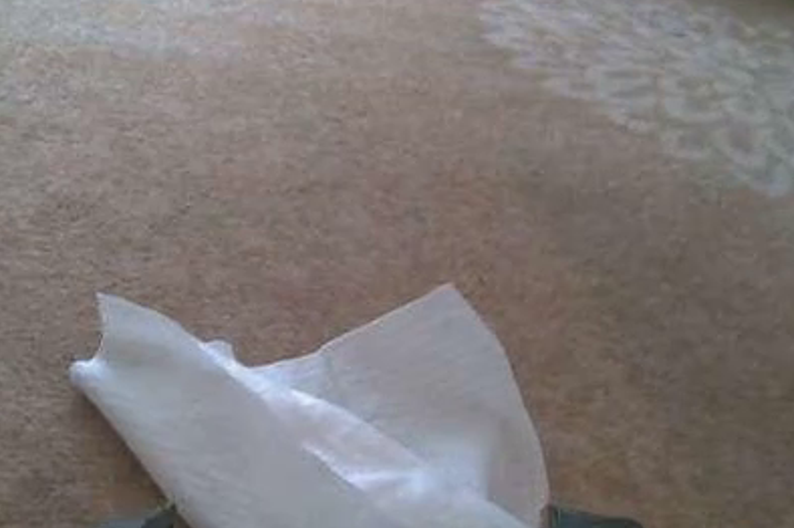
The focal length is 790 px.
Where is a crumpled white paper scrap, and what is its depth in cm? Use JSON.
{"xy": [331, 436], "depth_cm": 25.4}
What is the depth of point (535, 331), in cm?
32.8
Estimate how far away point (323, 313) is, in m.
0.313
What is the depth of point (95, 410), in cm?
25.5
